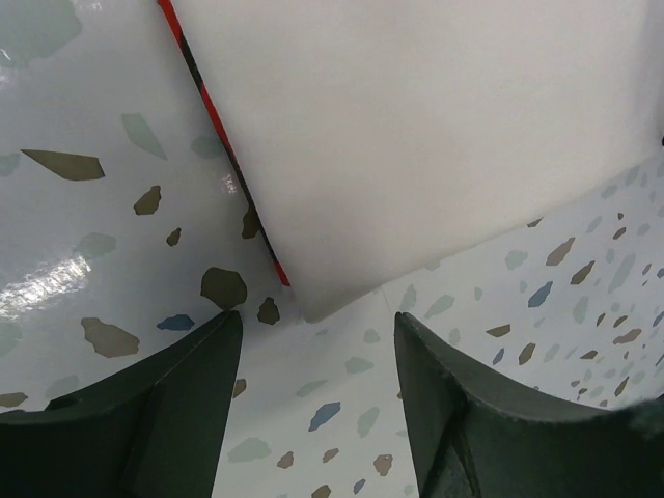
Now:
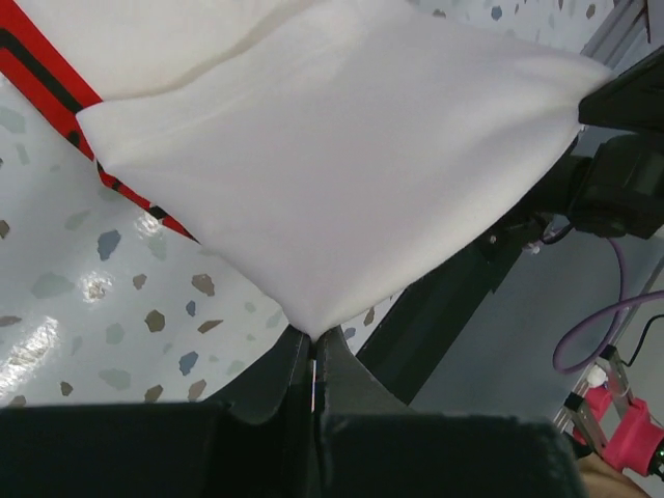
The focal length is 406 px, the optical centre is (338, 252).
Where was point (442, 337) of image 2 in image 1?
out of view
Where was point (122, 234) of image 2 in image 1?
[342, 407]
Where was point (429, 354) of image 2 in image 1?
out of view
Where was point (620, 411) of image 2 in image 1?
out of view
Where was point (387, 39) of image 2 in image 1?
out of view
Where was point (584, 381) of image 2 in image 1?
out of view
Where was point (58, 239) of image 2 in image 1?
[283, 404]
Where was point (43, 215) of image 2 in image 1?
[283, 378]
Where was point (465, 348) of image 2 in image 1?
out of view
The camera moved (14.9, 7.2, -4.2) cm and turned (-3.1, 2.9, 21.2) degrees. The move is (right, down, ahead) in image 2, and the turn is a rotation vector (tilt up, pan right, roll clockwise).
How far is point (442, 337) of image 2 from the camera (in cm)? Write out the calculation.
In image 1: out of view, so can't triangulate
Estimated depth: about 45.3 cm
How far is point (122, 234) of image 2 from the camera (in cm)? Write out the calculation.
In image 1: (342, 407)
Lens distortion: small
Corrected for the turn = (342, 407) rotated by (3.1, -2.9, -21.2) degrees = (373, 375)
Shift in x = 373 - 122 = 251 px
Pixels from centre = 373 - 338 = 35 px
Depth = (focal length * move right - pixels from centre * move ahead) / shift = (406 * 14.9 - 35 * (-4.2)) / 251 = (6049.4 - (-147)) / 251 = 6196.4 / 251 = 24.7 cm
